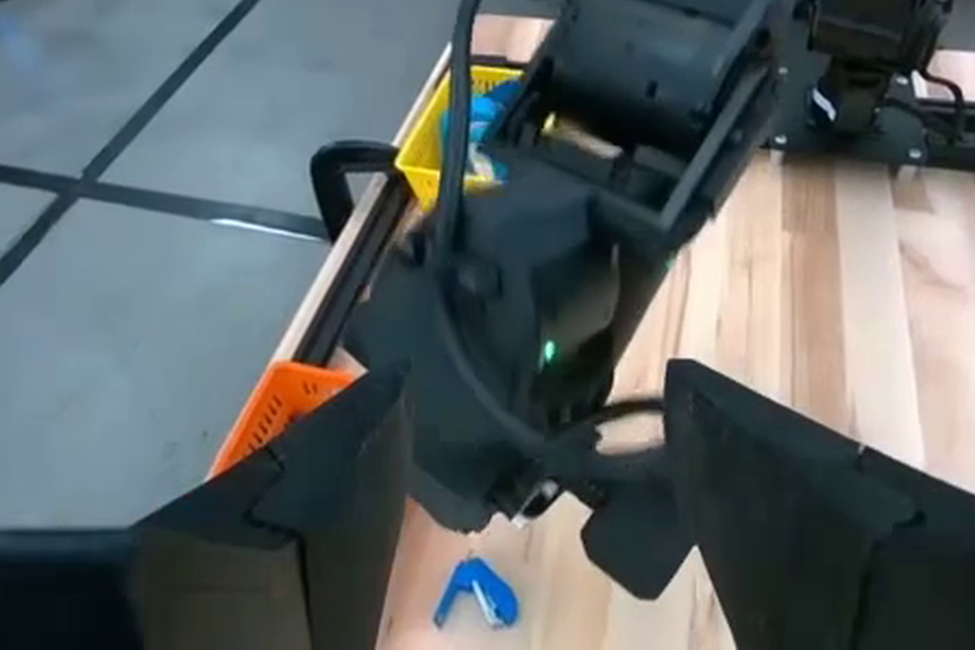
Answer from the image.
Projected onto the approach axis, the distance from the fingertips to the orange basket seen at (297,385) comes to 31.2 cm.
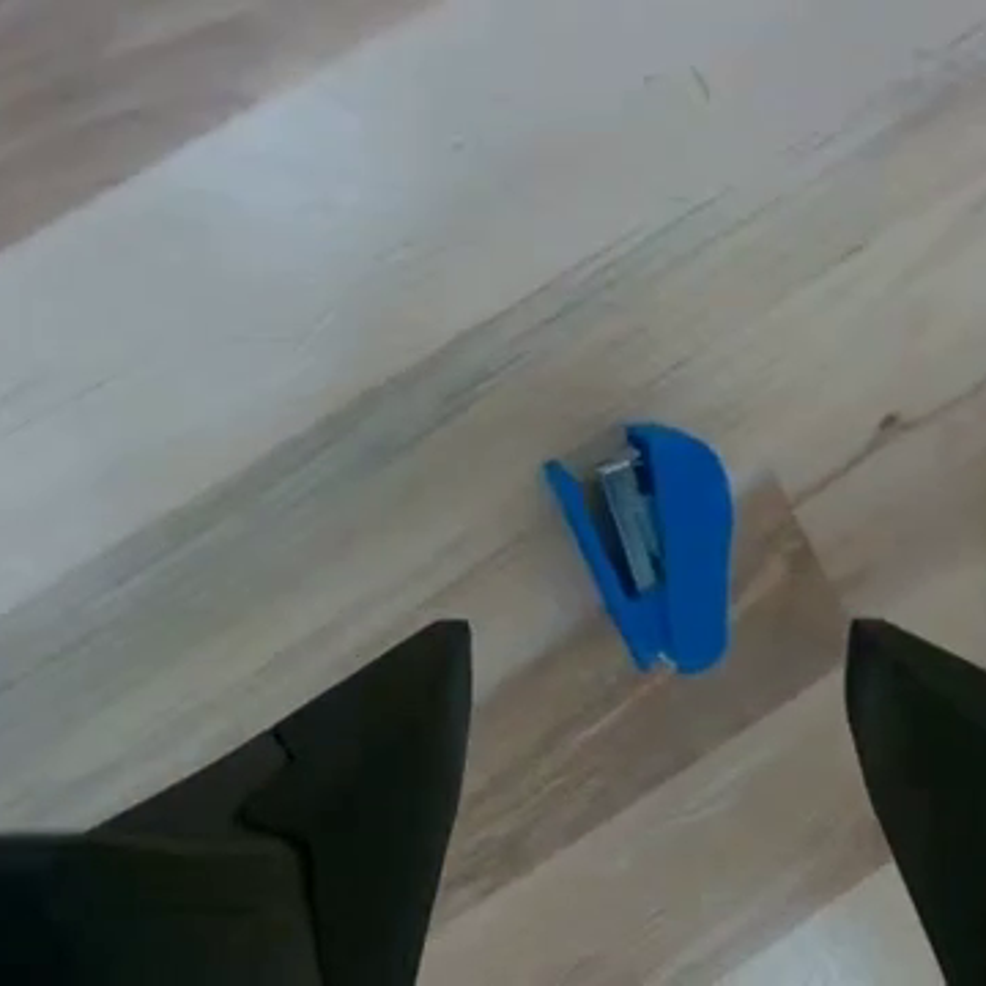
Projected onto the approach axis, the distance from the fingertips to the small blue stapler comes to 3.1 cm.
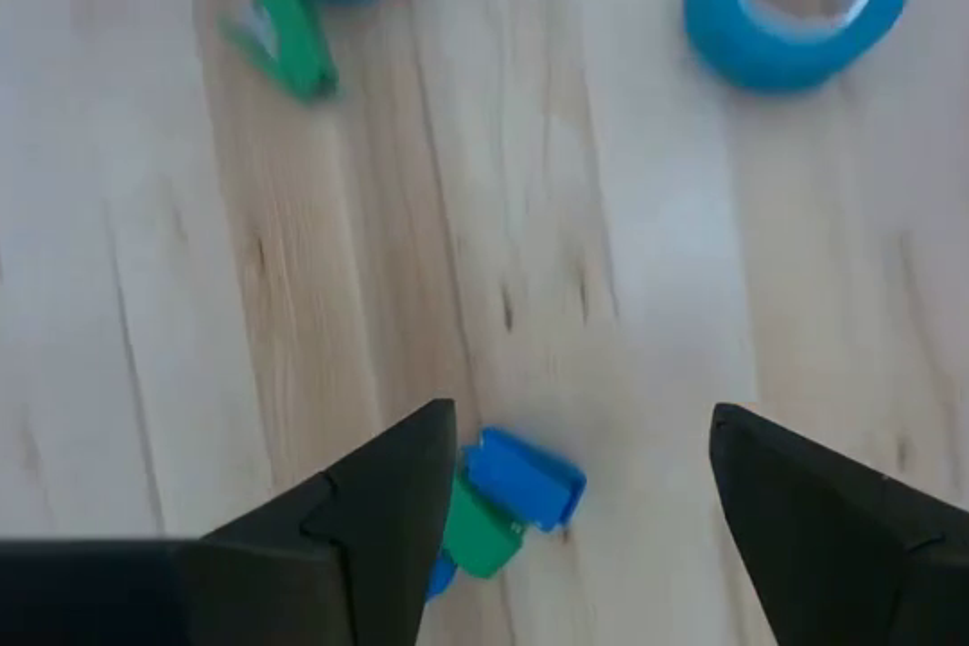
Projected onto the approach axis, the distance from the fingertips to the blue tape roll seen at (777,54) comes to 9.2 cm.
